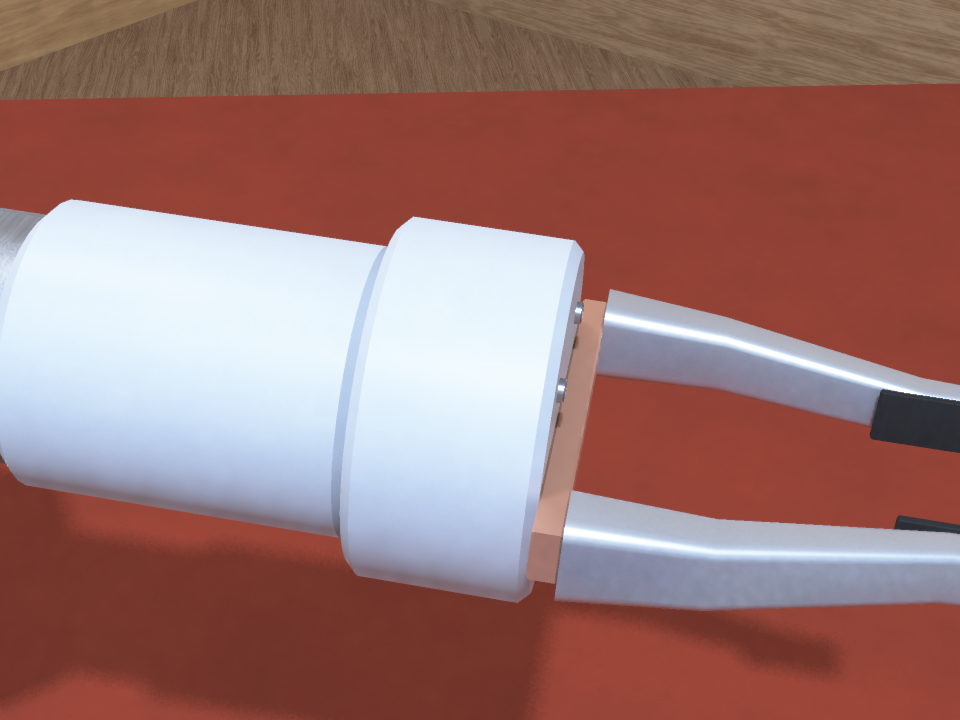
Q1. Depth to pixel (x=480, y=31), please. Tell me briefly.
A1. I'd estimate 300.8 cm.

Q2. need distance pixel (x=726, y=240) to pixel (x=291, y=527)
Tell me briefly.
A2. 54.2 cm or so.

Q3. Nearer to camera: pixel (x=726, y=240), or pixel (x=378, y=384)? Tell me briefly.
A3. Pixel (x=378, y=384).

Q4. What's the range from the camera to pixel (x=758, y=182)? Tell me briefly.
A4. 89.9 cm or so.

